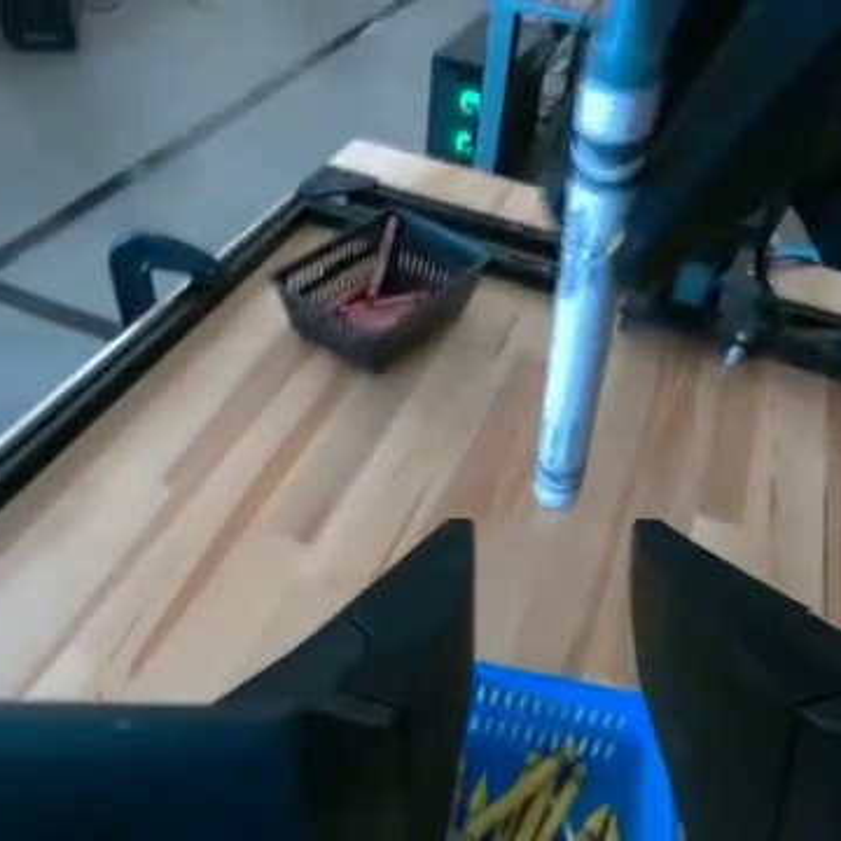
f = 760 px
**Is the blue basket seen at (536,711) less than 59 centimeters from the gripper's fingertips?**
yes

